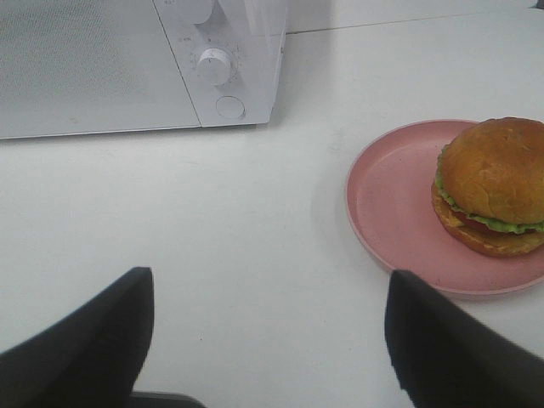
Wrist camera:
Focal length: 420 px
[request] From the camera's view, which way would the burger at pixel (493, 186) have to be slid to move it away from the gripper, left or right?
[reply] right
[request] Suppose the image is cut down the middle and the two halves trade places. Would the burger at pixel (493, 186) then sit in the right-hand half?
[reply] no
